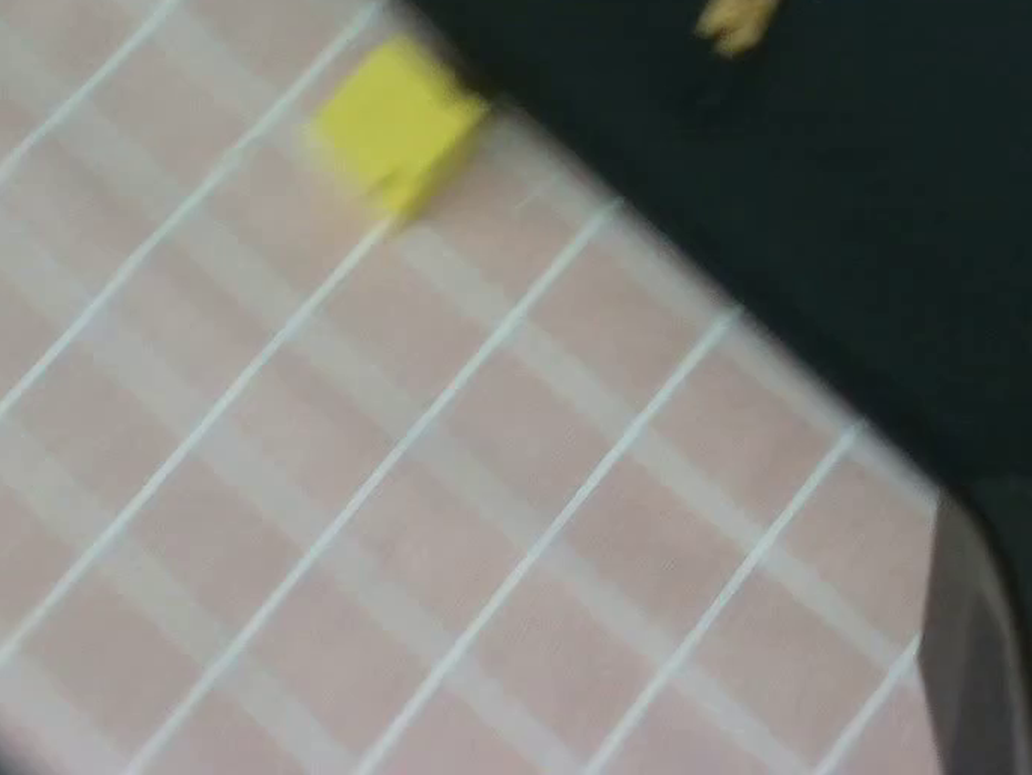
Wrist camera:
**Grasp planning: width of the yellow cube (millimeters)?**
About 48 millimetres, judging by the image.

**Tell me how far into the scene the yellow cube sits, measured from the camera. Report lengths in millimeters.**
Somewhere near 391 millimetres.

